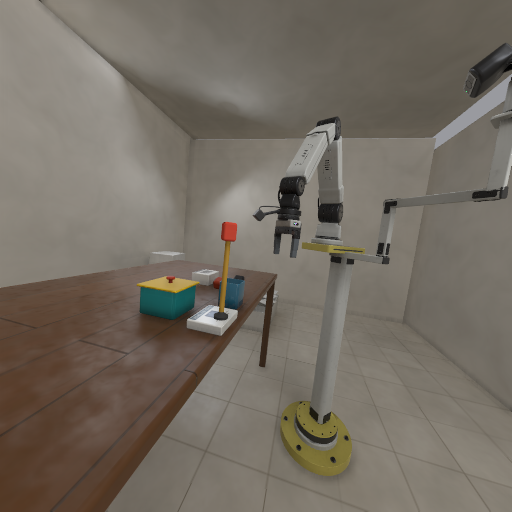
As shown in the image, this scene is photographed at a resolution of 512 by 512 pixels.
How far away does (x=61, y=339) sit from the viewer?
0.48 metres

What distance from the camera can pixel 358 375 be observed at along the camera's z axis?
5.320ft

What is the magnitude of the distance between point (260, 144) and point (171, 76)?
1421 mm

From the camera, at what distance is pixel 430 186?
8.838 feet

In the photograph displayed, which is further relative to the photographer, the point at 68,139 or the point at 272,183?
the point at 272,183

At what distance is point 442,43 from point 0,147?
320.4cm

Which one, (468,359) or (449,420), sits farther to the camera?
(468,359)

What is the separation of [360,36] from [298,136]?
1.56 m

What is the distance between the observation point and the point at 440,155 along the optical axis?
256.3cm

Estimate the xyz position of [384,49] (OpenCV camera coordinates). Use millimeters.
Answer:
(994, -1598, 1569)

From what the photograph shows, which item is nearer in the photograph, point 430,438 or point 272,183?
point 430,438

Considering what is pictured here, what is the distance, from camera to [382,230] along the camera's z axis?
74.6cm

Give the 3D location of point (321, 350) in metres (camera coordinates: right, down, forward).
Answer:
(0.331, 0.477, 1.025)

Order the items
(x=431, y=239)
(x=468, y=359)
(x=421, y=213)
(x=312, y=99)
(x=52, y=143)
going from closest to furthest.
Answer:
(x=52, y=143), (x=468, y=359), (x=312, y=99), (x=431, y=239), (x=421, y=213)

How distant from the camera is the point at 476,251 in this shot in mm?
1848

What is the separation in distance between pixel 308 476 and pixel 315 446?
11.0 centimetres

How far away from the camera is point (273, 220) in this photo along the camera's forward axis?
3187 mm

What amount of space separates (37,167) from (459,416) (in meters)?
3.48

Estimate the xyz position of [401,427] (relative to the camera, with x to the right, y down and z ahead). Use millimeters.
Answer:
(852, 1004, 1187)

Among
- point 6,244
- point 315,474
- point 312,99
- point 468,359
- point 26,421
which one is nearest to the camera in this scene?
point 26,421

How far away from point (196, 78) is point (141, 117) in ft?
2.82

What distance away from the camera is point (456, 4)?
4.074 ft

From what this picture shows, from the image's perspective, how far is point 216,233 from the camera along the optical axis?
11.251 feet
